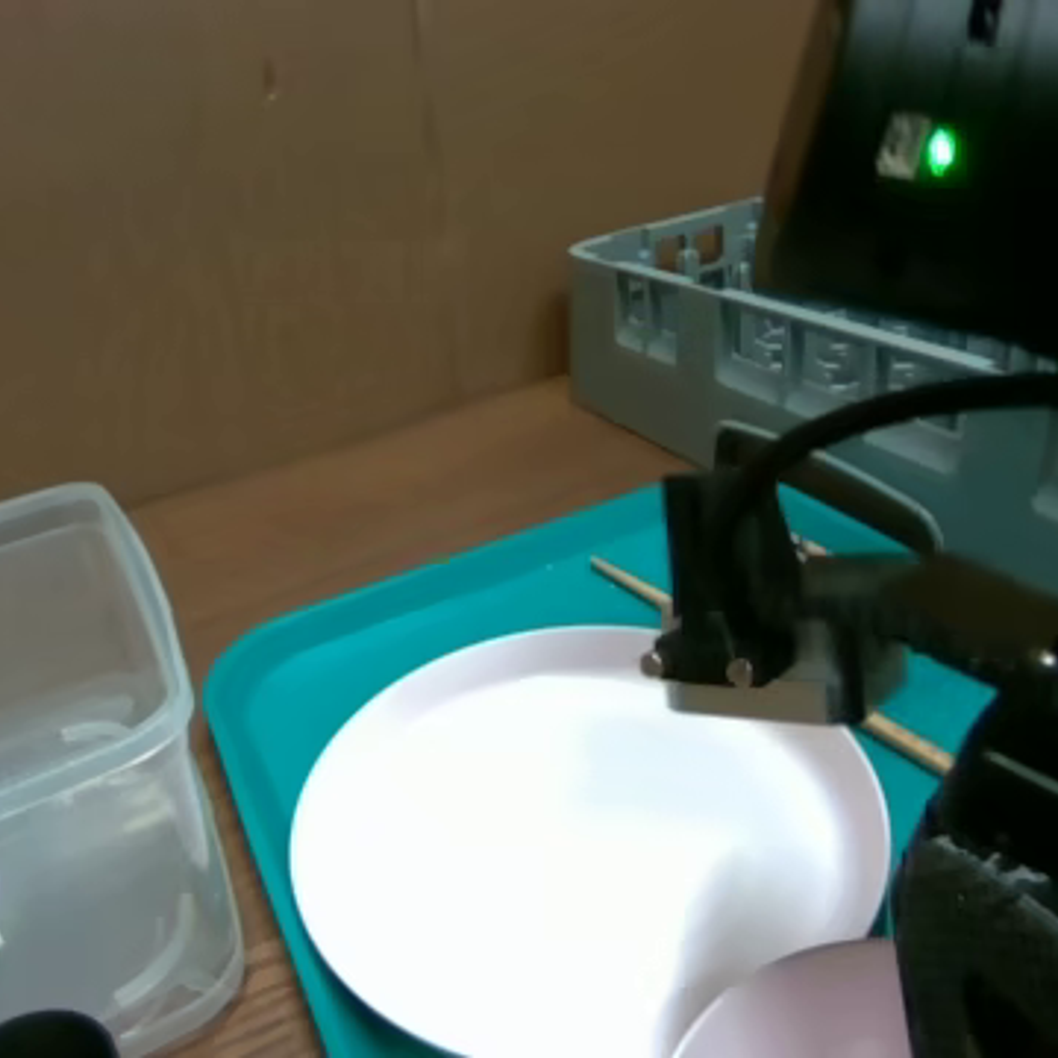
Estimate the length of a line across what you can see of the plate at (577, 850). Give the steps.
True span: about 18.2 cm
Edge pixels: (292, 841), (889, 841)
Span in pixels = 889 - 292 = 597 px
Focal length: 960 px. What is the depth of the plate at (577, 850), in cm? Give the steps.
Distance = focal length * true span / span in pixels = 960 * 18.2 / 597 = 29.3 cm
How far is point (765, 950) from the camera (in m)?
0.268
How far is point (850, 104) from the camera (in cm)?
12.1
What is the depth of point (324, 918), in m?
0.281
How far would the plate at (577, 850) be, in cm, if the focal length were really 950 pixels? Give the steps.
Distance = focal length * true span / span in pixels = 950 * 18.2 / 597 = 29.0 cm
